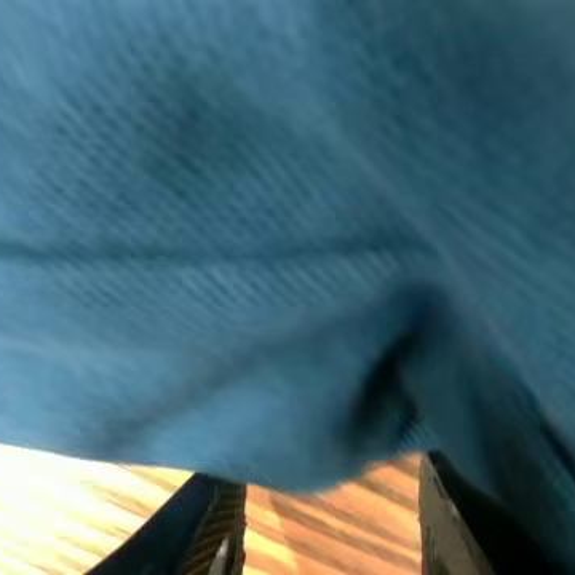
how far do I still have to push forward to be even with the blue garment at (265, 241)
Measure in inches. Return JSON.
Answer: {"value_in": 0.4}
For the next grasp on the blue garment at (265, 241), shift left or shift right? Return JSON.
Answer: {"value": "left"}
